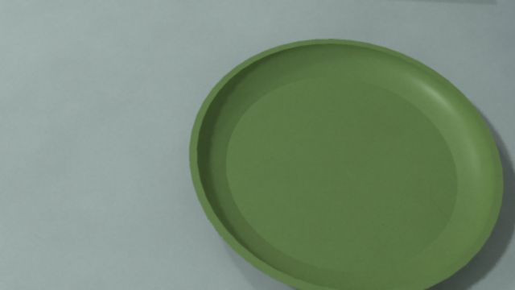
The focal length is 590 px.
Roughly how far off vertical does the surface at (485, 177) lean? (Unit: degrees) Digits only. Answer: 43
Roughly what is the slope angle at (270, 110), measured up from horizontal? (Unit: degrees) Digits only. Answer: 0
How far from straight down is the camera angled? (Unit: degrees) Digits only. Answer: 36
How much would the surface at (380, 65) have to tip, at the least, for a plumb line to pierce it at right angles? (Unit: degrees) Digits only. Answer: 39
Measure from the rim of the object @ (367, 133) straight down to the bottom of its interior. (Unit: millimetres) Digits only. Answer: 11
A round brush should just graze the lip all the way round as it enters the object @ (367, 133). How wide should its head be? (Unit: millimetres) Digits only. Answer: 127
